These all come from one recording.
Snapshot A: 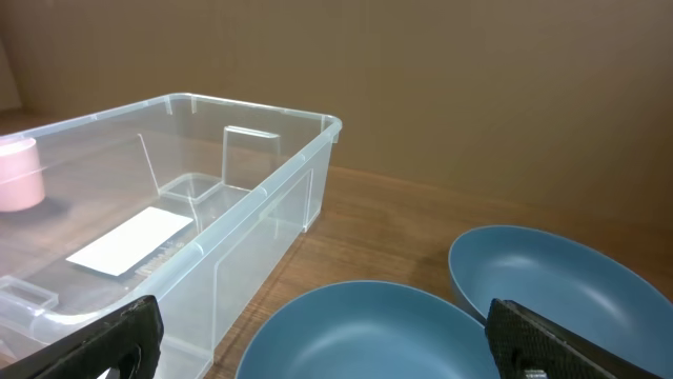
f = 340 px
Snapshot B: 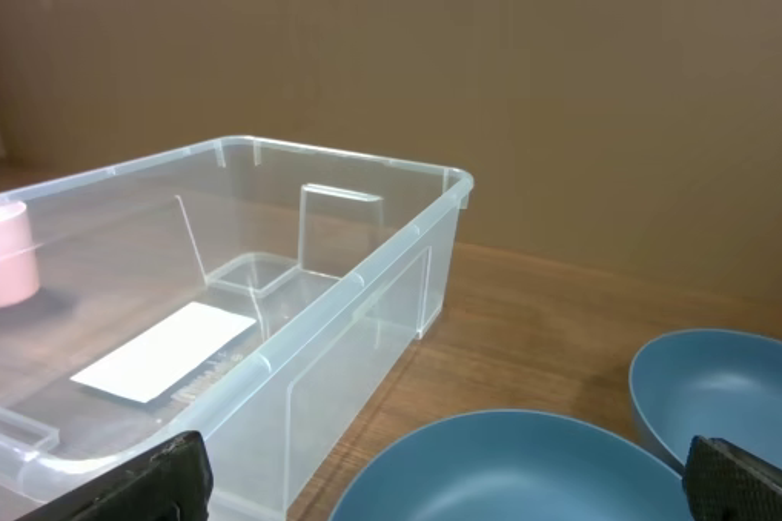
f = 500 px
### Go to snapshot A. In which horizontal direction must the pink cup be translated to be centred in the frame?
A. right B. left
A

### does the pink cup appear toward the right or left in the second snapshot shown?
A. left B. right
A

